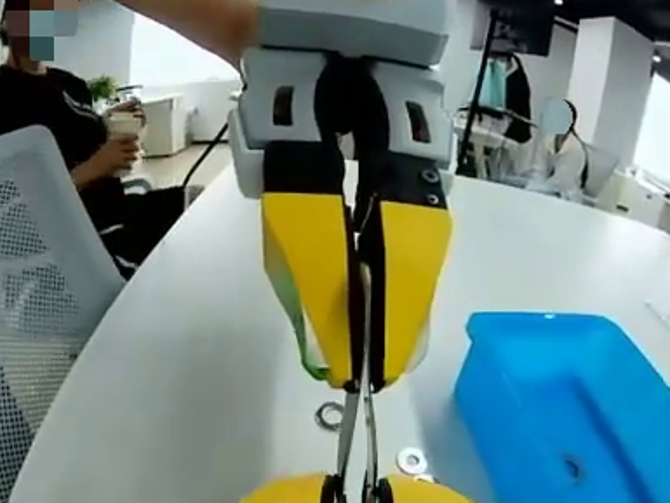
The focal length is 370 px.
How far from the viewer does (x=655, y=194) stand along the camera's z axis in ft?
6.911

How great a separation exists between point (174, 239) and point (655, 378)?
423mm

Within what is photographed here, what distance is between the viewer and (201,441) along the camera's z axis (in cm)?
15.7

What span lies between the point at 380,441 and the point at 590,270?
39.6 centimetres

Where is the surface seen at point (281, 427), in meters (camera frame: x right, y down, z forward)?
(-0.029, 0.089, 0.172)

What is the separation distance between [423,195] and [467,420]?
0.465 feet

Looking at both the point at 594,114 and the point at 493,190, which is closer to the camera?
the point at 493,190

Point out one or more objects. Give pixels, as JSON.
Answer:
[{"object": "thin metal tweezers", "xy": [354, 442]}]

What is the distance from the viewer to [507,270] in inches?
14.21

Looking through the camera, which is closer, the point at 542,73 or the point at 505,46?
the point at 505,46

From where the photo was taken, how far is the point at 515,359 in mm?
199

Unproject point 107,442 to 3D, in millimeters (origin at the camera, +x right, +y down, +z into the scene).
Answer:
(-121, 92, 145)

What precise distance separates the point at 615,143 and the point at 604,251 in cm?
398.9

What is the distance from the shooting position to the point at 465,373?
0.186 meters

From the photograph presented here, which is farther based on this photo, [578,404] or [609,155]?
[609,155]

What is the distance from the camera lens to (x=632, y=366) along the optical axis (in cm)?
16.8

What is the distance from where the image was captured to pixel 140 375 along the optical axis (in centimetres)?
19.2

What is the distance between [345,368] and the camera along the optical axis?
0.077m
